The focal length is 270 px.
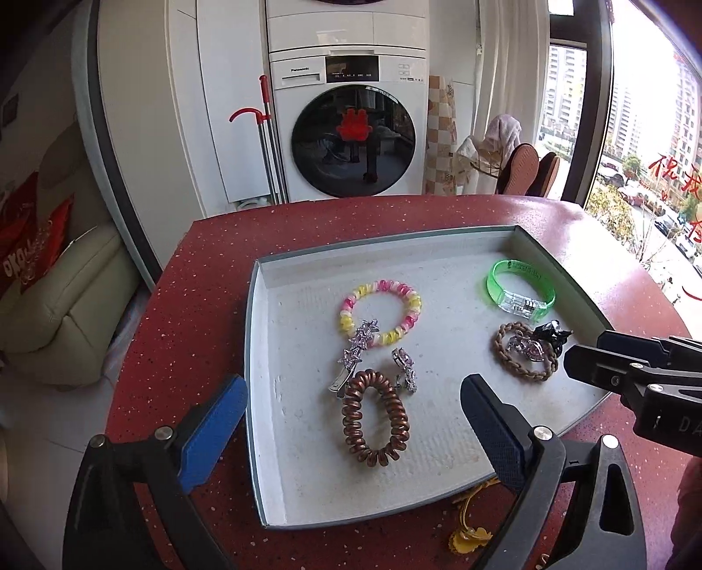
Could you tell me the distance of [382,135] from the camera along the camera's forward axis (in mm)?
928

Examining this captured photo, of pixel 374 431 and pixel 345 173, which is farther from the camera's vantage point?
pixel 345 173

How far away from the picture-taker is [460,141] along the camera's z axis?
3.510ft

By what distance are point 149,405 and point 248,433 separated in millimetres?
125

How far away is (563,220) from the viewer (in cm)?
35.8

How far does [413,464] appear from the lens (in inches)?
5.48

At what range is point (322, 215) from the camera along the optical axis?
1.172ft

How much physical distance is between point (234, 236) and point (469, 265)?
29.5 centimetres

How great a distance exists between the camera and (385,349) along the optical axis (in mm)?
199

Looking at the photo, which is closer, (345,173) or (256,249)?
(256,249)

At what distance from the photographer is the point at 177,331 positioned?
8.81 inches

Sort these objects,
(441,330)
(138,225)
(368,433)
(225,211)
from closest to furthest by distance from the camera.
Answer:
1. (368,433)
2. (441,330)
3. (138,225)
4. (225,211)

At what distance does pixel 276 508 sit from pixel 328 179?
1.118m

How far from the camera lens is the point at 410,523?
11.4 cm

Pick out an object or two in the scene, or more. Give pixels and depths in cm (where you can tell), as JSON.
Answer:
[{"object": "washing machine", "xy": [351, 132], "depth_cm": 89.3}, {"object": "pink-yellow coil bracelet", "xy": [381, 312]}, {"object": "green plastic bangle", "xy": [520, 290]}, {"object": "red-handled mop", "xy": [265, 93], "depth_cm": 59.3}, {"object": "brown coil hair tie", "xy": [375, 419]}, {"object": "grey tray", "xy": [263, 395], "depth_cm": 16.7}]

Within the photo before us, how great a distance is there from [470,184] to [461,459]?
1.250m

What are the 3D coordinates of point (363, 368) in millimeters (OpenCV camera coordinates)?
(6, 49, 188)

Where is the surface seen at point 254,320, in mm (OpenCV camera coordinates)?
(-76, 16, 196)
